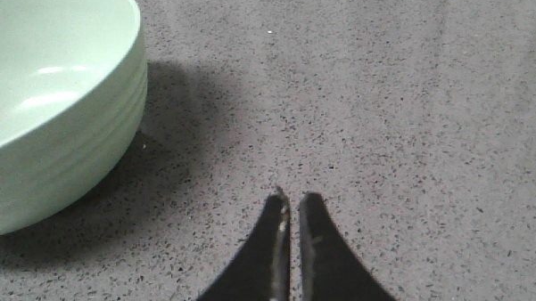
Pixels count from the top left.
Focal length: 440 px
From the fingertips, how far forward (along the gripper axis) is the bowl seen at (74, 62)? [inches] 9.2 inches from the fingertips.
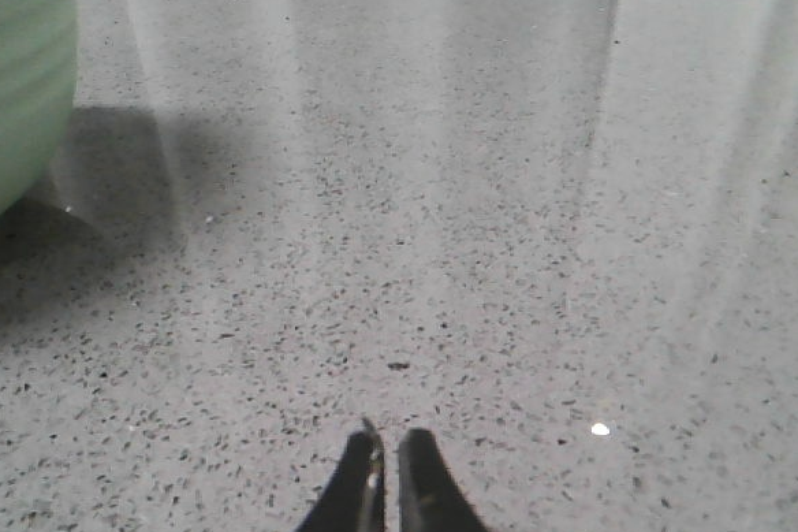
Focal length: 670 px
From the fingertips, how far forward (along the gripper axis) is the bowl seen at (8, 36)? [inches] 4.2 inches from the fingertips.
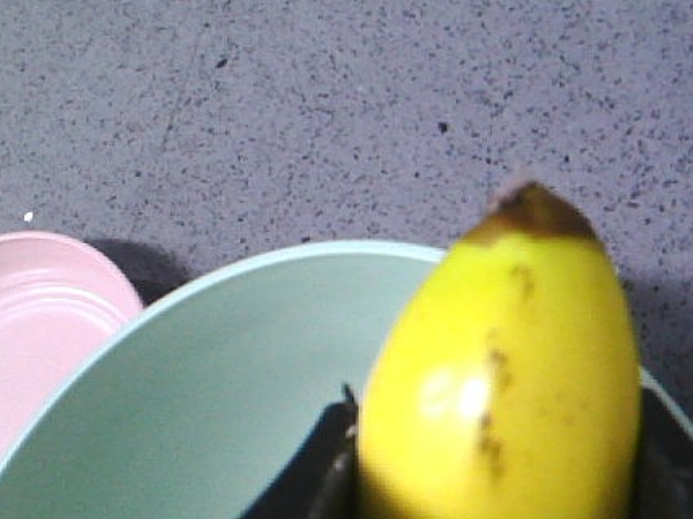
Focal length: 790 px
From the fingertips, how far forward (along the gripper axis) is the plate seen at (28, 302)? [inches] 8.7 inches from the fingertips.
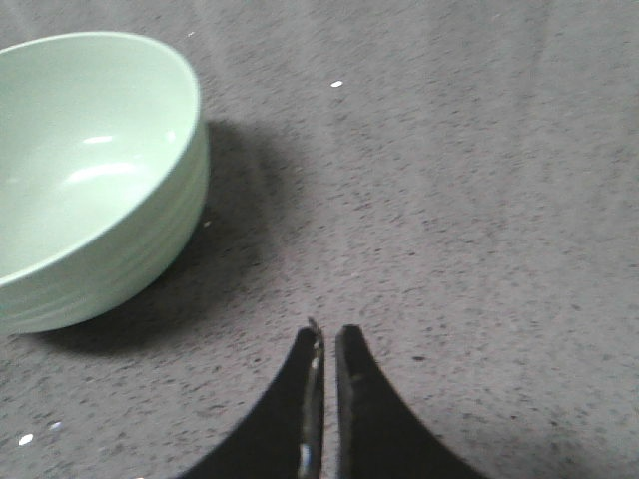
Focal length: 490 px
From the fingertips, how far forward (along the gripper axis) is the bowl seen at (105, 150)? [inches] 9.7 inches from the fingertips.
